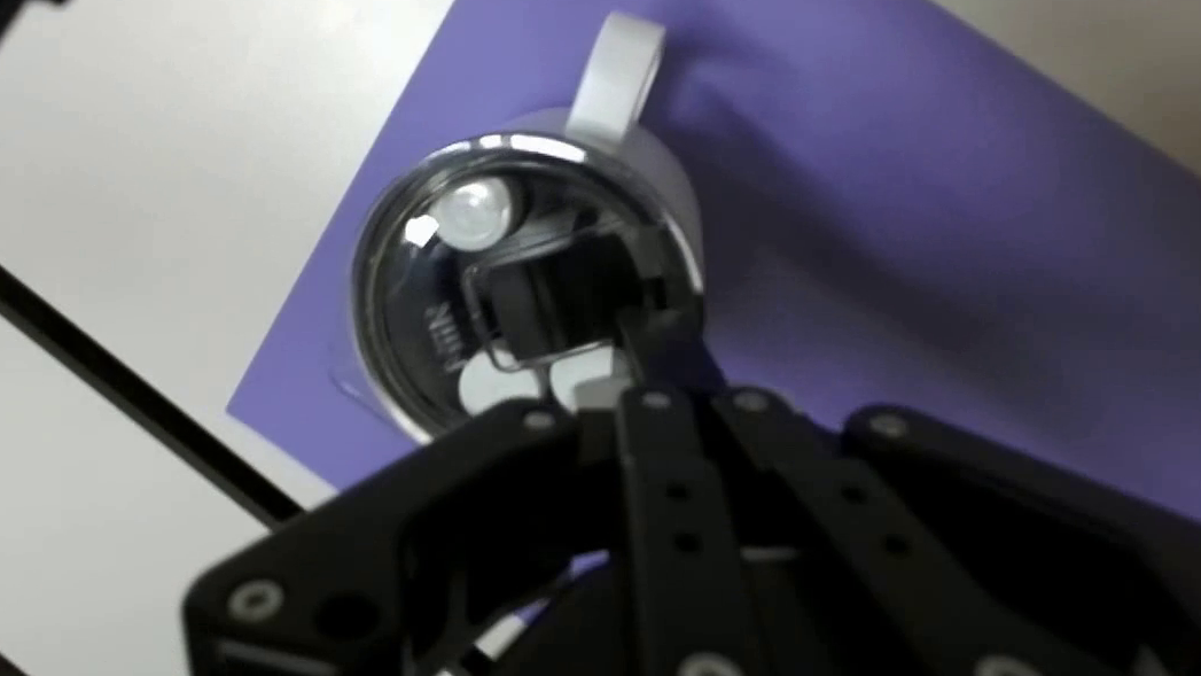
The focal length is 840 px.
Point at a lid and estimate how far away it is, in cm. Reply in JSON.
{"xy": [524, 240], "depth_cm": 20.2}
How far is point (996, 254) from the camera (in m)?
0.262
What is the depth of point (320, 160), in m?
0.303
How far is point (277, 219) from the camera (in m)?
0.313
